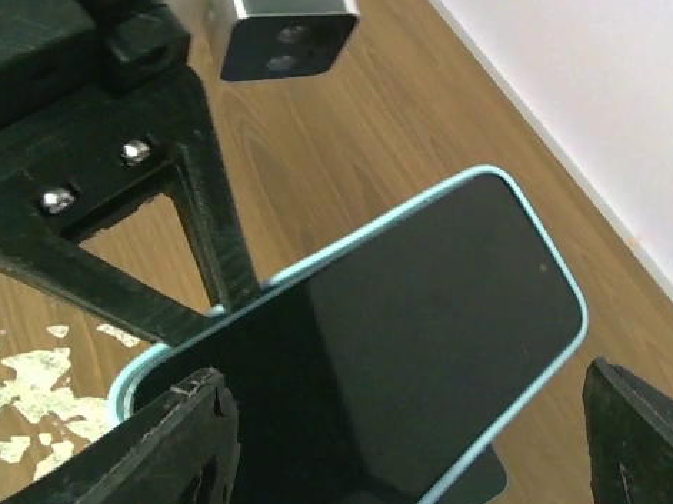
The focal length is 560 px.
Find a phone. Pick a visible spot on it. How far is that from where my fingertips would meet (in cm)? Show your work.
Where the fingertips would meet: pixel (410, 398), depth ≈ 9.6 cm
Phone: pixel (375, 371), depth ≈ 16.0 cm
Forward = object depth - fingertip depth = 16.0 - 9.6 = 6.4 cm
Right of the fingertips ≈ -1.0 cm
Down from the fingertips ≈ 1.5 cm
Total distance = √(forward² + right² + down²) = √(6.4² + (-1.0)² + 1.5²) = 6.6 cm
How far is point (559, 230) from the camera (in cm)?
52.5
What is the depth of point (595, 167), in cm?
58.4
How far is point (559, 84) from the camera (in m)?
0.590
